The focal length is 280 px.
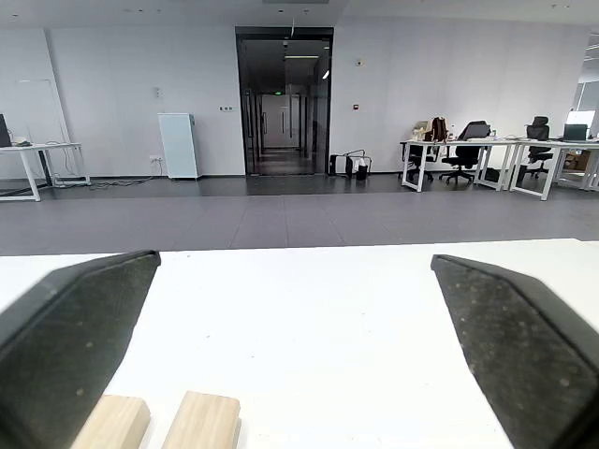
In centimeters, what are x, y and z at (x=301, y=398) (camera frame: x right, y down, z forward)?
(0.3, 11.3, 20.3)

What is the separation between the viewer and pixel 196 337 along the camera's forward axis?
264mm

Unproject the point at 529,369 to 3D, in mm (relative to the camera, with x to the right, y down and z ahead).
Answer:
(47, 26, 57)

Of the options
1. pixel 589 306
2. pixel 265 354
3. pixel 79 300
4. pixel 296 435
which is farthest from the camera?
pixel 589 306

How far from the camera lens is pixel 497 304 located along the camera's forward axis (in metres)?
0.067

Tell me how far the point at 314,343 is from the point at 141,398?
0.138 metres

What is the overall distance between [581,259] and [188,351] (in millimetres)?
551

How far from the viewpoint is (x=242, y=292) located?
0.336m

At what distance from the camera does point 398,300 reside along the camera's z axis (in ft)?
1.046

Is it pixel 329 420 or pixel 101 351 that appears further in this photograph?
pixel 329 420

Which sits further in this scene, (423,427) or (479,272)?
(423,427)

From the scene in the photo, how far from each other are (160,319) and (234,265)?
0.438 ft

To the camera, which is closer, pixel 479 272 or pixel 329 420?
pixel 479 272

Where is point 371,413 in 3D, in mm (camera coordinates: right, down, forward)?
(49, 116, 191)

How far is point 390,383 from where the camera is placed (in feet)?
0.704

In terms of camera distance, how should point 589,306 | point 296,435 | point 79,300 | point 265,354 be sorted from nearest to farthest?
point 79,300 → point 296,435 → point 265,354 → point 589,306

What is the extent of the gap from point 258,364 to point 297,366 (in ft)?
0.104

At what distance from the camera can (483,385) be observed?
71mm

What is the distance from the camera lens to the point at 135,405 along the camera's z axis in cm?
19.7

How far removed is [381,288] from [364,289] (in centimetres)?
2.1

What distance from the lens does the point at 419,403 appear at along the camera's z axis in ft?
0.651

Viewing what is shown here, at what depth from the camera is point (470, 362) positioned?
0.076 m

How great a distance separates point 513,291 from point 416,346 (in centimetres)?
21.2
